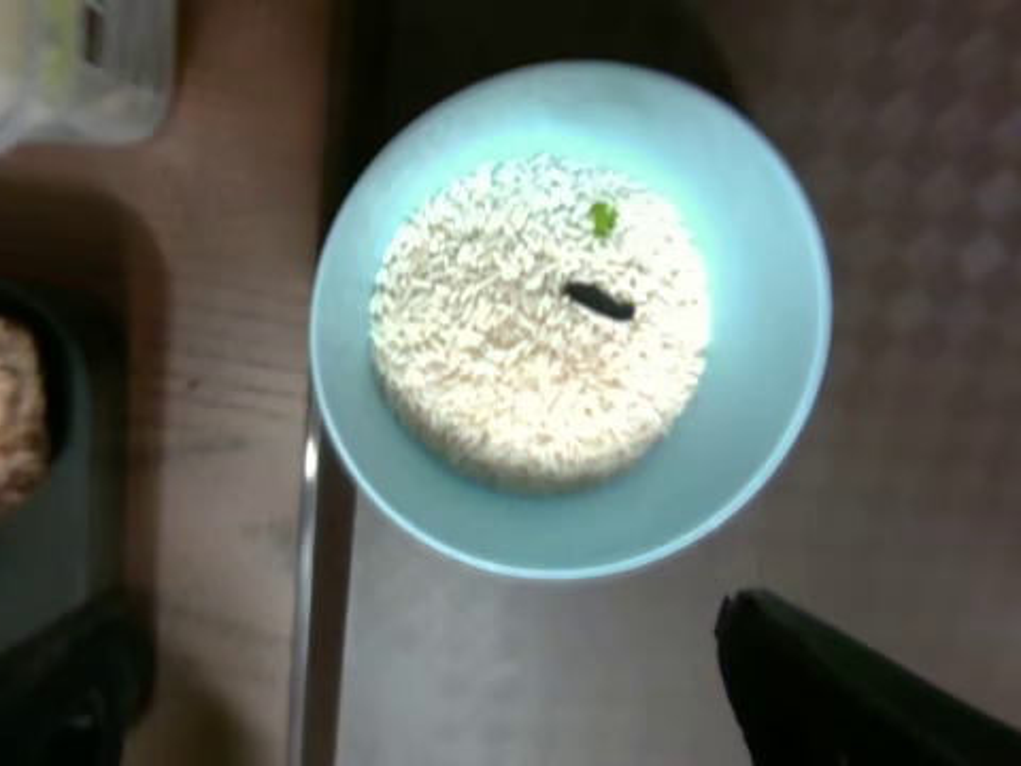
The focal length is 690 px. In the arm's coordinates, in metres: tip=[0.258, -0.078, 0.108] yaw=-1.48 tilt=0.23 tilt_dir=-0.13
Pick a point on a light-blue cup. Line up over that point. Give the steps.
Light-blue cup: pixel (617, 115)
Going straight down, the gripper lands at: (409, 421)
Gap right in the picture ≈ 0.047 m
Gap up in the picture ≈ 0.079 m
Picture right, in the arm's axes = (cos(yaw), sin(yaw)) = (cos(-1.48), sin(-1.48)) = (0.091, -0.996)
Picture up, in the arm's axes = (-sin(yaw), cos(yaw)) = (0.996, 0.091)
Move = gap right · picture right + gap up · picture up = 0.047 · (0.091, -0.996) + 0.079 · (0.996, 0.091) = (0.083, -0.040) m
Goal = tip + move = (0.258, -0.078) + (0.083, -0.040) = (0.341, -0.118) m
Distance to move = √(0.083² + (-0.040)²) = 0.092 m
Lined up already (within 0.02 m)? 0.092 ≥ 0.02, so no
